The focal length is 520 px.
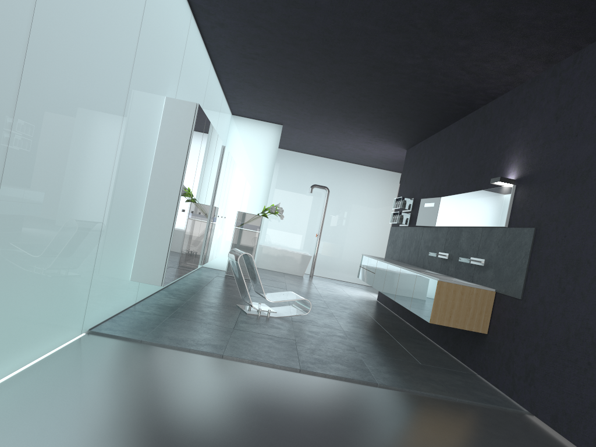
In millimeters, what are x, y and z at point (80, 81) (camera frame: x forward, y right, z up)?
(3675, -1552, 1094)

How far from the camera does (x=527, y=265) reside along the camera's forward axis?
568 centimetres

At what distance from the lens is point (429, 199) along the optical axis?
31.6 ft

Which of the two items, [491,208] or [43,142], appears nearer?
[43,142]

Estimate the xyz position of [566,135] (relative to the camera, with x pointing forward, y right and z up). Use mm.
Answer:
(5424, 2824, 1039)

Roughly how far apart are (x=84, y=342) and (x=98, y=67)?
236cm

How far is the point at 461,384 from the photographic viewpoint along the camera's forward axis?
575 centimetres

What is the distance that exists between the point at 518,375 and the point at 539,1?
12.1 ft

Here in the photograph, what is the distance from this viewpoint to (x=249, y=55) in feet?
25.7

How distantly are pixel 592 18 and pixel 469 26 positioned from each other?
3.74ft

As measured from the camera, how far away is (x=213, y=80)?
9066mm

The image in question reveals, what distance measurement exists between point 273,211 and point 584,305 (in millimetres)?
7763

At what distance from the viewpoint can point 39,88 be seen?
3.13 m

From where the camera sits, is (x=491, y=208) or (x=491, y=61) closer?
(x=491, y=61)

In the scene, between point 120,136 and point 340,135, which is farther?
point 340,135

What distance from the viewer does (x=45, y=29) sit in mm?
3066

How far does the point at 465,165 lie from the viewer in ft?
27.4

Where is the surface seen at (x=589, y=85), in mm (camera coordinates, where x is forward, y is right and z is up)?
(5183, 2926, 1496)

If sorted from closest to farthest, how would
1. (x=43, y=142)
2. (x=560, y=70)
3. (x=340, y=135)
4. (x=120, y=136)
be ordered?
(x=43, y=142)
(x=120, y=136)
(x=560, y=70)
(x=340, y=135)

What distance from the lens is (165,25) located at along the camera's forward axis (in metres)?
5.51

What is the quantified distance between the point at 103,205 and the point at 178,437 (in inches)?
95.7

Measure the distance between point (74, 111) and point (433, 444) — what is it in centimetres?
354

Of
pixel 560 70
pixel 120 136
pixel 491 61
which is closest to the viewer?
pixel 120 136
